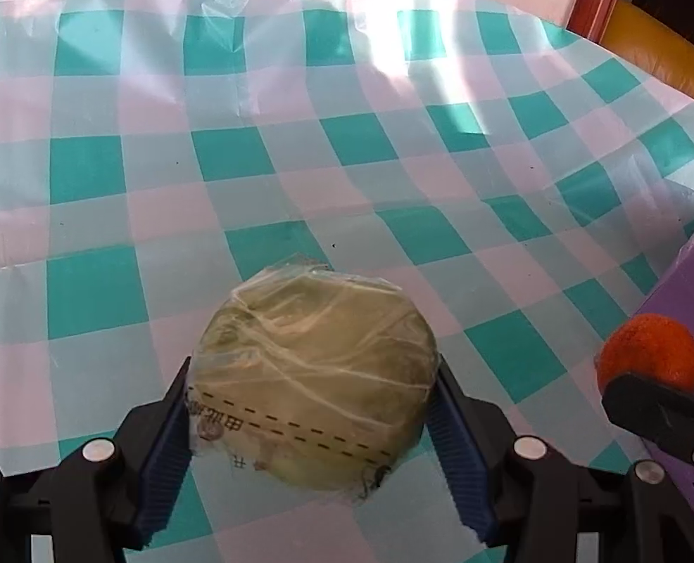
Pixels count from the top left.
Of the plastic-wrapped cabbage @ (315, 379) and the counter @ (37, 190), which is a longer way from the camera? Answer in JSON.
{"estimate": "counter"}
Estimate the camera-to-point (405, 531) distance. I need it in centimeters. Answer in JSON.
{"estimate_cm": 16.5}
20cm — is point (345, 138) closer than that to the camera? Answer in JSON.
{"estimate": false}
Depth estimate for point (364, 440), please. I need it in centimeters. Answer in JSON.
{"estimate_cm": 8.5}
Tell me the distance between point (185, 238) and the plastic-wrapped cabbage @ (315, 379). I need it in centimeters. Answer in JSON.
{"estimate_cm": 18.9}
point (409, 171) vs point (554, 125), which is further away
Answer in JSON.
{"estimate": "point (554, 125)"}
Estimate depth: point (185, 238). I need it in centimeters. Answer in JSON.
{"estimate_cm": 25.1}
